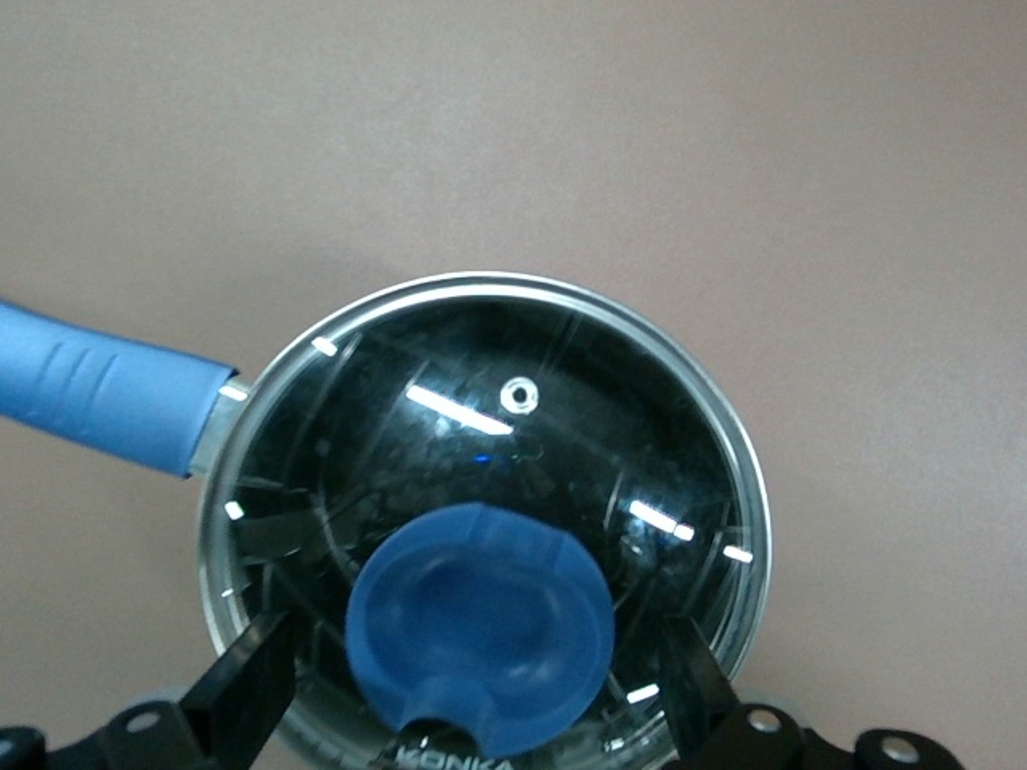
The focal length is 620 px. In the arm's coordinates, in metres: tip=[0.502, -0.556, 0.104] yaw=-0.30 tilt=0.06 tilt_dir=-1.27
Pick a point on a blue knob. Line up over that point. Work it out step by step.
Blue knob: at (482, 626)
Where the gripper would land: (479, 627)
Offset right in the image ~ 0.001 m
Offset up in the image ~ 0.008 m
Image right, in the arm's axes = (cos(yaw), sin(yaw)) = (cos(-0.30), sin(-0.30)) = (0.955, -0.296)
Image up, in the arm's axes = (-sin(yaw), cos(yaw)) = (0.296, 0.955)
Move = offset right * image right + offset up * image up = 0.001 * (0.955, -0.296) + 0.008 * (0.296, 0.955) = (0.003, 0.007) m
Target = tip + move = (0.502, -0.556) + (0.003, 0.007) = (0.505, -0.549) m
Length of the move = sqrt(0.003**2 + 0.007**2) = 0.008 m
Lined up before moving (within 0.02 m)? 0.008 < 0.02, so yes
